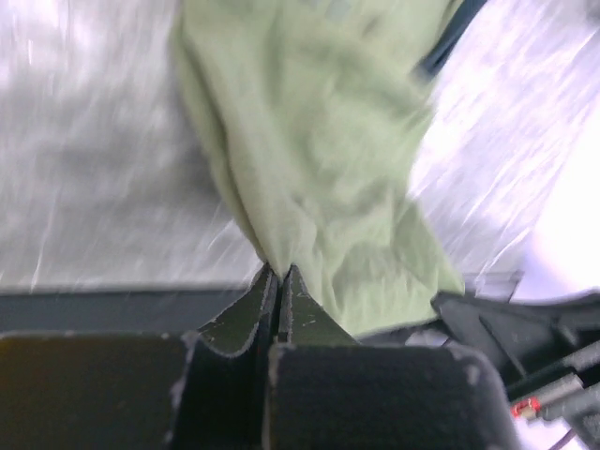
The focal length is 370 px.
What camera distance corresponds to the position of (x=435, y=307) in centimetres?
27.8

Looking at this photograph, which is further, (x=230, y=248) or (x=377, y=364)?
(x=230, y=248)

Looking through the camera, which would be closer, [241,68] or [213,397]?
[213,397]

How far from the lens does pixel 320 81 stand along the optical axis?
271 mm

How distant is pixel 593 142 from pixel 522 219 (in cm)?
19.4

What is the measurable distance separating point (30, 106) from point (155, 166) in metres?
0.068

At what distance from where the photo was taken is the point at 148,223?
0.238 m

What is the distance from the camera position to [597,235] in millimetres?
623

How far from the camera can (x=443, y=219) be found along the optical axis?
1.480ft

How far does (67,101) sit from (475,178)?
0.435m

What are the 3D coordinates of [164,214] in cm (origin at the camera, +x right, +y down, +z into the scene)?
(-8.9, -0.9, 24.2)

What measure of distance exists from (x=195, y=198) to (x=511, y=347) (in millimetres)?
247

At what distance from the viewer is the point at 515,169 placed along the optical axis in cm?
51.1

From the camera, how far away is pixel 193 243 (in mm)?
263

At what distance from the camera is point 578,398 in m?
0.232

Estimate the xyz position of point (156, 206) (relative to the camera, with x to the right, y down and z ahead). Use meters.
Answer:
(-0.092, -0.013, 0.237)

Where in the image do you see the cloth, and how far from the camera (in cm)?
(319, 169), 29.0 cm

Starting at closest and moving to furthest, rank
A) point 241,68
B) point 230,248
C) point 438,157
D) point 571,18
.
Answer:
point 241,68 → point 230,248 → point 438,157 → point 571,18
